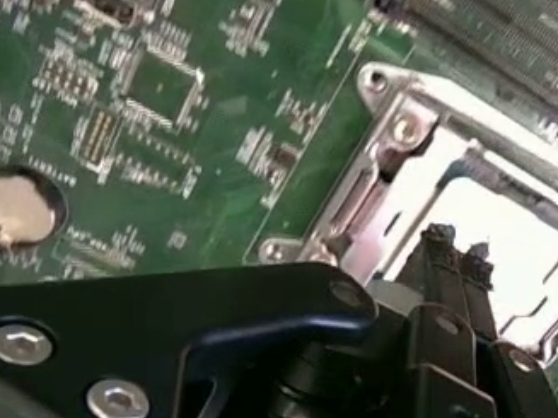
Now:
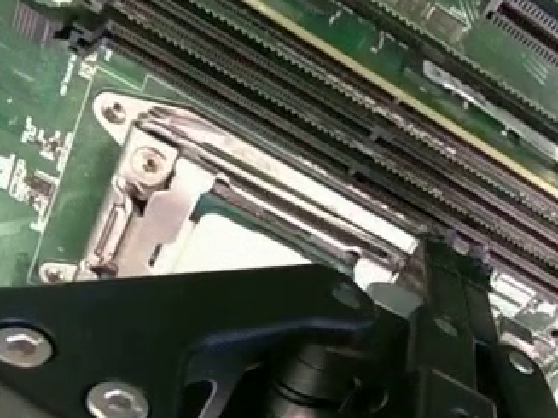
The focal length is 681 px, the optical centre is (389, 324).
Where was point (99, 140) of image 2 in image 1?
[352, 112]
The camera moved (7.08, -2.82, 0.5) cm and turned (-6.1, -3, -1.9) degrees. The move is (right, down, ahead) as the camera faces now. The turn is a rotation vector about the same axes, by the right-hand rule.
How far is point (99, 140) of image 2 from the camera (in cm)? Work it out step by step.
Same point in image 1: (352, 112)
Lens distortion: small
Corrected for the turn = (352, 112) rotated by (6.1, 3, 1.9) degrees = (396, 29)
Shift in x = 396 − 99 = 297 px
Pixels from centre = 396 − 389 = 7 px
Depth = (focal length × move right − pixels from centre × move ahead) / shift = (681 × 7.08 − 7 × 0.5) / 297 = (4821.48 − 3.5) / 297 = 4817.98 / 297 = 16.2 cm
